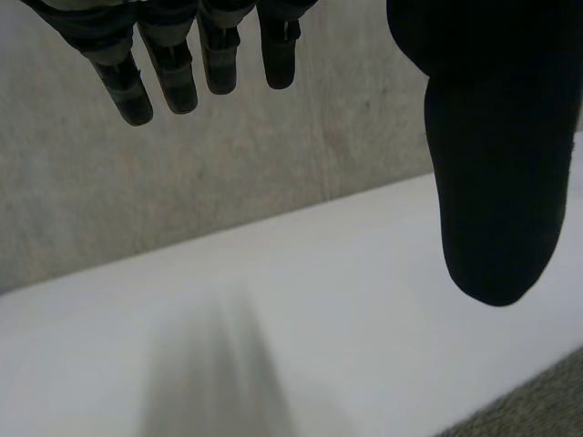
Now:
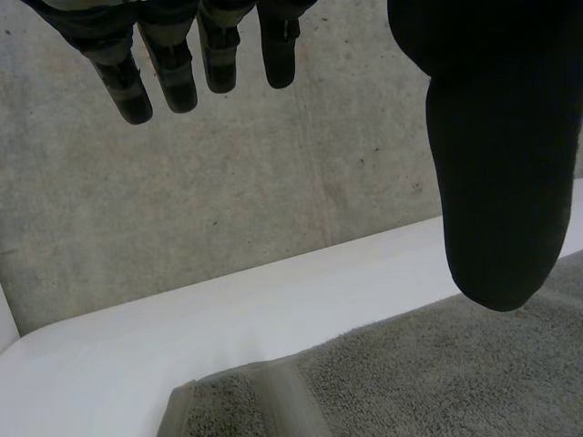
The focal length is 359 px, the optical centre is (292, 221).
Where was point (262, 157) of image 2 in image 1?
[254, 97]
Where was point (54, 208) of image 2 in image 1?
[1, 156]
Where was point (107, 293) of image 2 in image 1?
[77, 255]
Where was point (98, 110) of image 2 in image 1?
[46, 31]
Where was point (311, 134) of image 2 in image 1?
[311, 71]
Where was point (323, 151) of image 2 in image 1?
[324, 92]
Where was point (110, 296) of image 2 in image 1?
[81, 258]
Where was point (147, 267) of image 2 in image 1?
[121, 225]
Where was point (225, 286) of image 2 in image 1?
[213, 247]
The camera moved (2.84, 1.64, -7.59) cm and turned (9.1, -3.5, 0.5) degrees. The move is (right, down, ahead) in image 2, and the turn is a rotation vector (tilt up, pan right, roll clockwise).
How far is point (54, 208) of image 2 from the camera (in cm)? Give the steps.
Same point in image 1: (1, 156)
Lens distortion: small
With the camera's turn undone = (1, 156) rotated by (-9.1, 3.5, -0.5) degrees = (39, 218)
Disparity in x = 39 - 54 = -15 px
Pixels from centre = 39 - 292 = -253 px
Depth = (focal length * move right - pixels from centre * move ahead) / disparity = (359 * 2.84 - (-253) * (-7.59)) / (-15) = (1019.56 - 1920.27) / (-15) = -900.71 / (-15) = 60.0 cm
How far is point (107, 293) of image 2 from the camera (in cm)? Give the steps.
Same point in image 1: (77, 255)
Lens distortion: small
With the camera's turn undone = (77, 255) rotated by (-9.1, 3.5, -0.5) degrees = (101, 314)
Disparity in y = 314 - 293 = 21 px
Pixels from centre = 314 - 221 = 93 px
Depth = (focal length * move down - pixels from centre * move ahead) / disparity = (359 * 1.64 - 93 * (-7.59)) / 21 = (588.76 - (-705.87)) / 21 = 1294.63 / 21 = 61.6 cm
